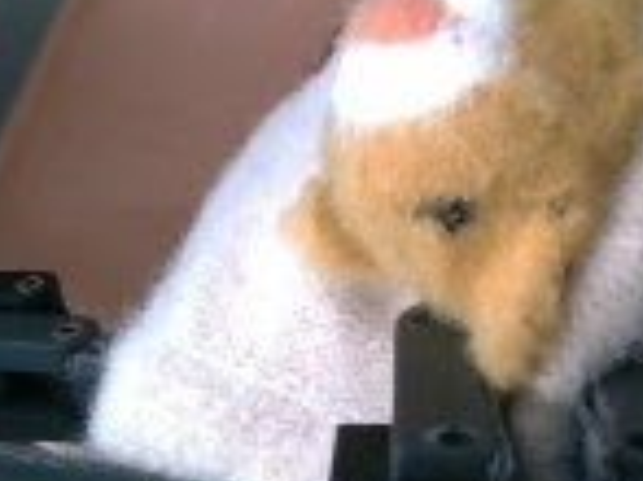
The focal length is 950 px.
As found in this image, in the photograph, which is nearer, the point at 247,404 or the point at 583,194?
the point at 583,194

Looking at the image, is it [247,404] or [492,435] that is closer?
[492,435]

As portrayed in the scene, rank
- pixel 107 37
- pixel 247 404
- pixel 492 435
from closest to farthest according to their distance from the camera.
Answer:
pixel 492 435, pixel 247 404, pixel 107 37

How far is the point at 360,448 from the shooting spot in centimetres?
8.7

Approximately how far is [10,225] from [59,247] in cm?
1.3

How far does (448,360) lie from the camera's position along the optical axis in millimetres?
89

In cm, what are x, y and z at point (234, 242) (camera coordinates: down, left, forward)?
(0.0, 1.1, 12.8)

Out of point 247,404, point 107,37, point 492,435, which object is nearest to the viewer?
point 492,435

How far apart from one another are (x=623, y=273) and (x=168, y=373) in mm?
71

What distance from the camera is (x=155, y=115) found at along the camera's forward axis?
25.2cm

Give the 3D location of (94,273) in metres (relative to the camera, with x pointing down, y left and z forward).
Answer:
(0.009, 0.058, 0.253)

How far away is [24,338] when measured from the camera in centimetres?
16.7

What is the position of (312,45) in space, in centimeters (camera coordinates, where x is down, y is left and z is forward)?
(-5.5, 0.2, 27.4)

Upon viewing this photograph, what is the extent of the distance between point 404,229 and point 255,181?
0.162ft

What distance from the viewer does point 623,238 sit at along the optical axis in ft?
0.282

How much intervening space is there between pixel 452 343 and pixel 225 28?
0.182m

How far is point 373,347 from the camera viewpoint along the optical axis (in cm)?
10.4

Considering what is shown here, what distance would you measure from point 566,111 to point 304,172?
38 millimetres

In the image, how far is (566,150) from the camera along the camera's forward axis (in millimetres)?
86

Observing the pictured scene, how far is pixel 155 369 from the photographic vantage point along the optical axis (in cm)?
13.7

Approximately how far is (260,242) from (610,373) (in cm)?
4.8

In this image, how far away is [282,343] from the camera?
11.1 centimetres
